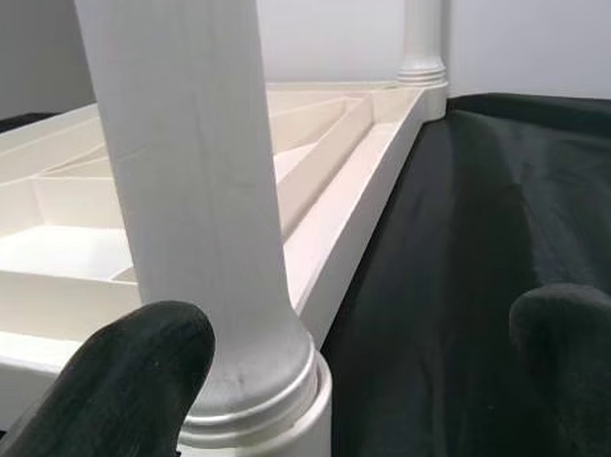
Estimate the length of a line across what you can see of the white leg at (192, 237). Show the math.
Physical size ≈ 3.3 cm
Opposite edges: (133, 249), (279, 222)
Size in pixels = √((279 − 133)² + (249 − 222)²) = 148 px
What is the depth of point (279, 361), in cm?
13.4
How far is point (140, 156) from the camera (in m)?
0.109
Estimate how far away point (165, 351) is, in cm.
8.1
